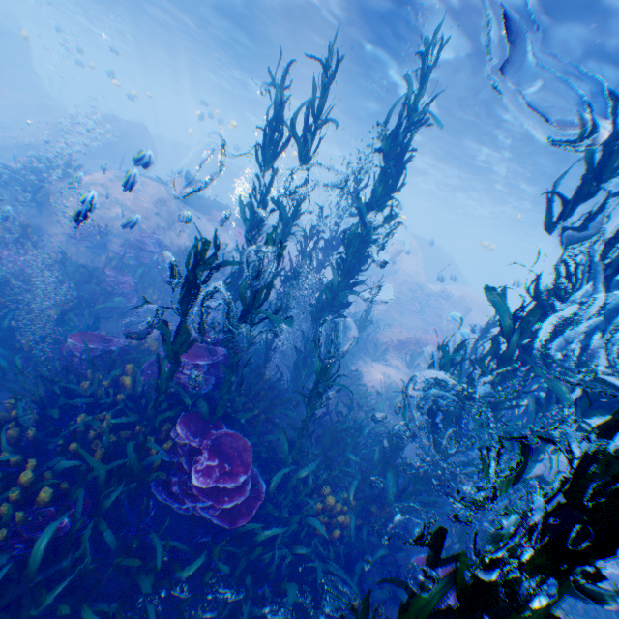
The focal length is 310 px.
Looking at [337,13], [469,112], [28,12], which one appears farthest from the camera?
[28,12]

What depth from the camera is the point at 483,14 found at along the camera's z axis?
9.69 m

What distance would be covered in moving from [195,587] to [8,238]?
11.8 m

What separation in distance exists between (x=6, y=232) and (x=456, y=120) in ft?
70.3

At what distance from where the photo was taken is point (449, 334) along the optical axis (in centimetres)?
2075

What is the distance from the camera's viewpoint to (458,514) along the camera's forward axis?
757 centimetres

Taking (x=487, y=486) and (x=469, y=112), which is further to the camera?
(x=469, y=112)

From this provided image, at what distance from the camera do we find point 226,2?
15.4m

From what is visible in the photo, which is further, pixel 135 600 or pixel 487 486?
pixel 487 486

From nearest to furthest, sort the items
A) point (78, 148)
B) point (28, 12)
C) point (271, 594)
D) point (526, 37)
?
point (271, 594) → point (526, 37) → point (78, 148) → point (28, 12)

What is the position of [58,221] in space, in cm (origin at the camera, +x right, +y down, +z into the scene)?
(-932, -325, 1149)

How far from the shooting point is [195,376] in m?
6.31

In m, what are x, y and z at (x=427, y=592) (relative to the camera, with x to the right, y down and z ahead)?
(0.52, 1.26, 1.38)

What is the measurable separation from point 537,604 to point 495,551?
33cm

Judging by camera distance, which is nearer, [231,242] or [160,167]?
[231,242]

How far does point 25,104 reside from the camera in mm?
26828

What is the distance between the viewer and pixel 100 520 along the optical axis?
3914 mm

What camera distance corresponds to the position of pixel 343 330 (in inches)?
223

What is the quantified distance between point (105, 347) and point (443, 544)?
721cm

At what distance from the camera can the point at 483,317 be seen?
24734 millimetres

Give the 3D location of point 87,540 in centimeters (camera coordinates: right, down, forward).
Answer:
(-260, 270, 362)

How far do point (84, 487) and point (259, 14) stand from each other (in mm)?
20292

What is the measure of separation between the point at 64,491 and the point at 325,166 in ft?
127
